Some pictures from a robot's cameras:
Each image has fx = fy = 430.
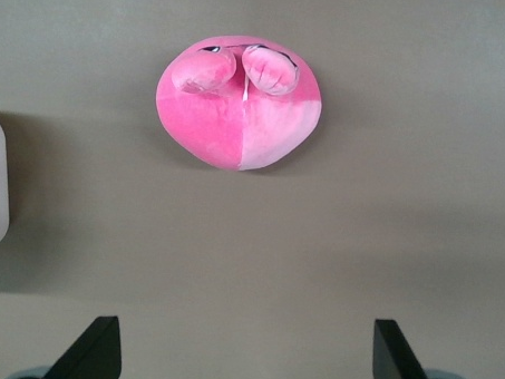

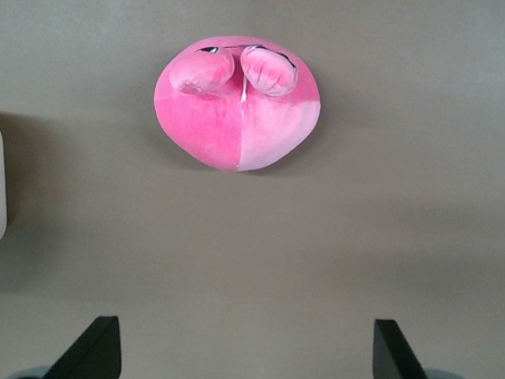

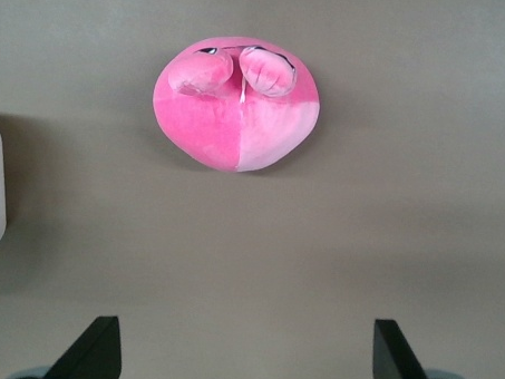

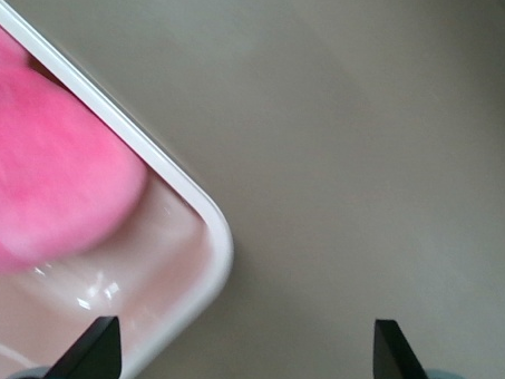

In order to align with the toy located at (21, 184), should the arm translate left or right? Left
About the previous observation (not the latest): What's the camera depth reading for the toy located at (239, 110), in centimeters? 42.5 cm
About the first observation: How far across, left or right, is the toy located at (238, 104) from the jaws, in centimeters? Left: 2.8 cm
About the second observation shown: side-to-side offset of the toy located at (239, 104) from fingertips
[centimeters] Left: 2.7 cm
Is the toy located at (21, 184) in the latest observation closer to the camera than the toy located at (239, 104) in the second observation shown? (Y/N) Y
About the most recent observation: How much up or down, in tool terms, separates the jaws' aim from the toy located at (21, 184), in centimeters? Up: 3.3 cm
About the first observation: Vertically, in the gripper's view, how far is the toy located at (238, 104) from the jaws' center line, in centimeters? Up: 9.7 cm
